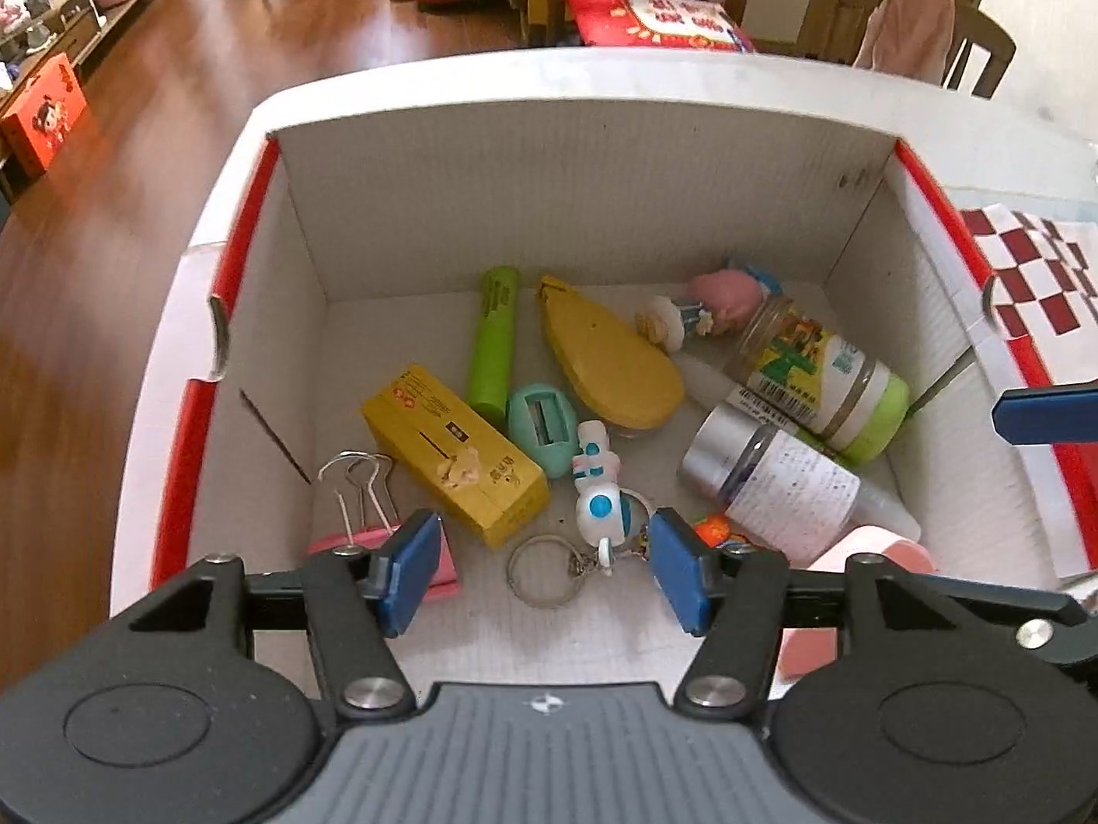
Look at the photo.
Question: Is the cardboard box near <493, 487> small enough across to fit a 1 centimetre opening? (yes/no)
Answer: No.

Question: How big is the cardboard box near <493, 487> along its longest side?
Answer: About 7.5 centimetres.

Question: Please estimate the real-world length of the yellow oval case near <622, 378>, taking its longest visible dimension.
Answer: About 7.2 centimetres.

Question: how far is it the yellow oval case near <622, 378> to the green tube near <493, 343>
Answer: About 5.6 centimetres.

Question: Identify the one closer to the camera: the cardboard box near <493, 487> or the green tube near <493, 343>.
Answer: The cardboard box.

